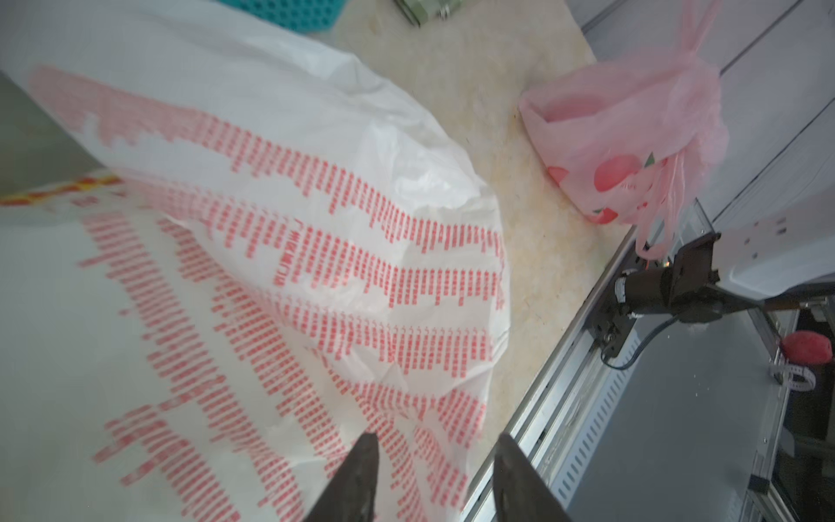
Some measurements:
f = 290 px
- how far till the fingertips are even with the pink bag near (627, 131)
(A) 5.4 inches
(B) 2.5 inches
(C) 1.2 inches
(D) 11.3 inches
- (D) 11.3 inches
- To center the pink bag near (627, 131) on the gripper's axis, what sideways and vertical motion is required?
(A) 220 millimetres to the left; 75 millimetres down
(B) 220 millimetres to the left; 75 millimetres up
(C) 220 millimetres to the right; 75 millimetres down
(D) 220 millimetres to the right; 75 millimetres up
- (D) 220 millimetres to the right; 75 millimetres up
